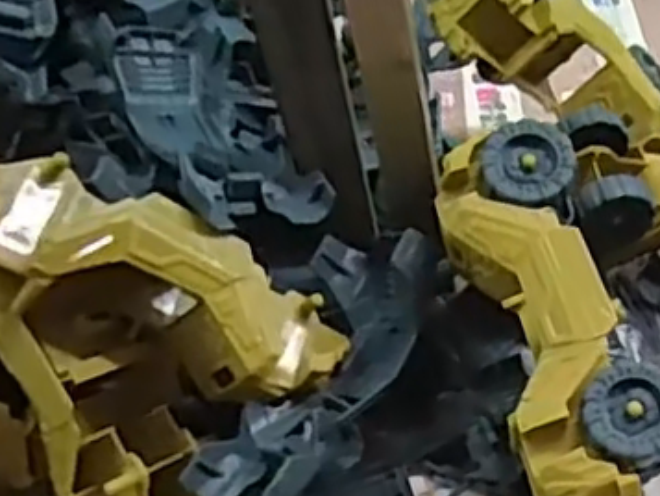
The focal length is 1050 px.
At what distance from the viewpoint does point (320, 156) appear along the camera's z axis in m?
0.48

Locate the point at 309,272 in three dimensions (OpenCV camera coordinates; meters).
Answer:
(-0.007, 0.012, 0.490)

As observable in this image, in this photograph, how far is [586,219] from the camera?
464 mm

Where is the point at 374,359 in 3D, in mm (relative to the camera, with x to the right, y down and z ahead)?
(21, 51, 480)

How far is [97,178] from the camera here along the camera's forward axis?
46.0cm

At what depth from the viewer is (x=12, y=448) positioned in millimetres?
483

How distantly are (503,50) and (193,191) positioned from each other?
192 mm

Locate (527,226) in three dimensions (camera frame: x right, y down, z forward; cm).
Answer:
(7.9, -0.9, 41.3)

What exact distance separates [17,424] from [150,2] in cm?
21.7

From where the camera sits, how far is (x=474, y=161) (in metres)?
0.43

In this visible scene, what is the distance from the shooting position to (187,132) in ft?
1.76

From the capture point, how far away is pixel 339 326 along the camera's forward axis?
0.48 m

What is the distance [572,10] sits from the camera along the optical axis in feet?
1.82

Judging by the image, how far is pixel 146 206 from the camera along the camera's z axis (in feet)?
1.46
